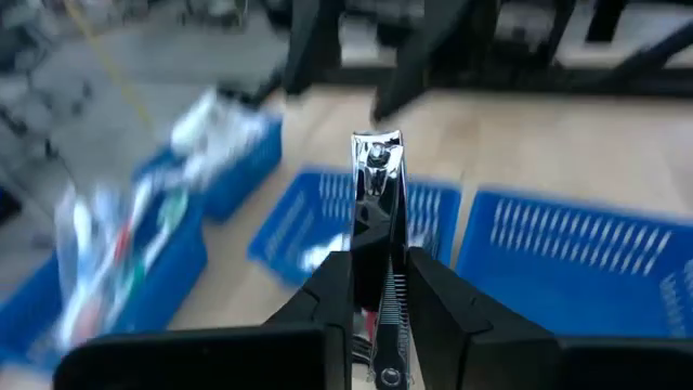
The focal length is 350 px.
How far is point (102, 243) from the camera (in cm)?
29.4
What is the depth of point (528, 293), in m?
0.273
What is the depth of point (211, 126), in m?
0.367
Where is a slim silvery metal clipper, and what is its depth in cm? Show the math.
Location: (379, 234)
Edges: (354, 260), (404, 259)
Size in the image = √((404 − 354)² + (260 − 259)²) = 50 px
Physical size ≈ 1.3 cm
Distance from the camera = focal length × physical size / size in the image = 350 × 1.3 / 50 = 9.1 cm
